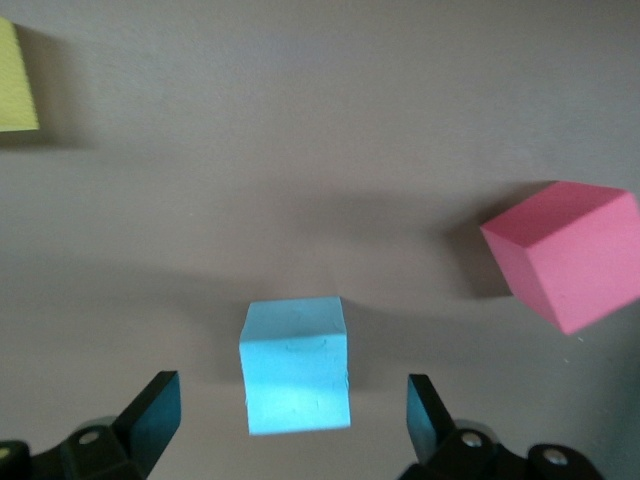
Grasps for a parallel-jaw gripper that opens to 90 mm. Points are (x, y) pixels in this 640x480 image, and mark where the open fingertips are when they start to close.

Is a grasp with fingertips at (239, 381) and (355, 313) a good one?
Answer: Yes

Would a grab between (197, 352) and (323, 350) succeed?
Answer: No

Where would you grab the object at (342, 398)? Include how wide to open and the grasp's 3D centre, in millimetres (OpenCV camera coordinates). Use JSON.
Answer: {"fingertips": [[234, 363], [360, 354]], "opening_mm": 81, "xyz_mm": [-16, 76, 249]}

